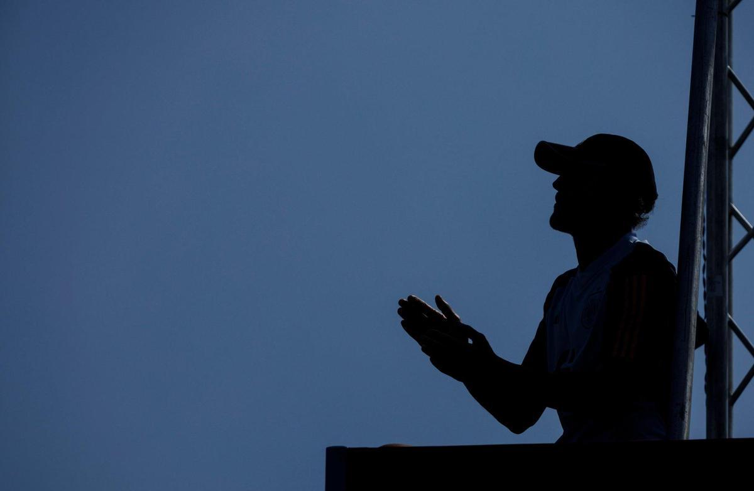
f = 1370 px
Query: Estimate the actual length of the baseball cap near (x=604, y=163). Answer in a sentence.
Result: The span of the baseball cap near (x=604, y=163) along its longest direction is 0.9 feet.
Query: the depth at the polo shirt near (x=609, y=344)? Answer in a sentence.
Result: The distance between the lens and the polo shirt near (x=609, y=344) is 9.0 feet.
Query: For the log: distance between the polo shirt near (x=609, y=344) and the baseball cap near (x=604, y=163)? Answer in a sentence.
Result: The direct distance between the polo shirt near (x=609, y=344) and the baseball cap near (x=604, y=163) works out to 1.8 feet.
